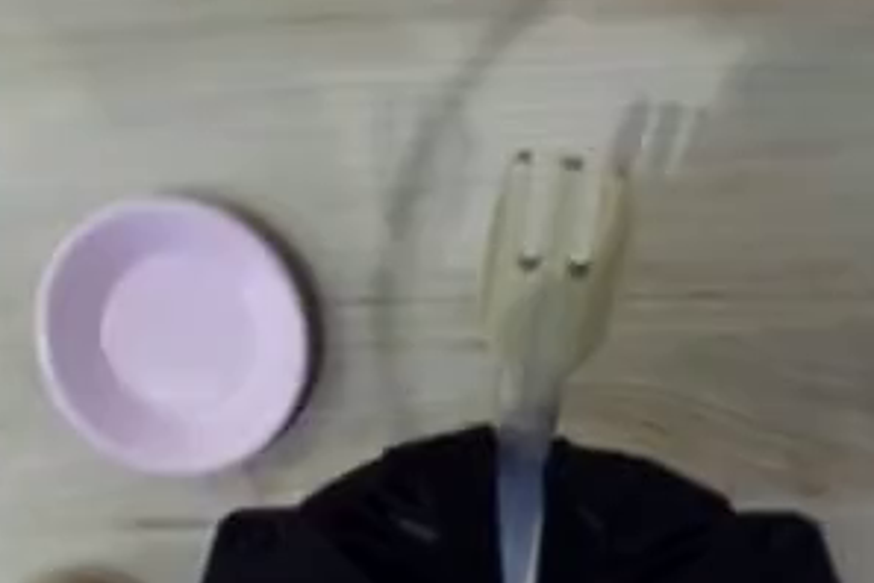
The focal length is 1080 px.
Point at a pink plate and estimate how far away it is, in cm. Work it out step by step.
Pixel: (169, 304)
Edges: (173, 201), (173, 472)
Span in pixels = 472 - 201 = 271 px
Actual span ≈ 7.7 cm
Distance from the camera = focal length · actual span / span in pixels = 1080 · 7.7 / 271 = 30.7 cm
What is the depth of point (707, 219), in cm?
28.7
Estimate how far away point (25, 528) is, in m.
0.328
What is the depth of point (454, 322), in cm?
30.1
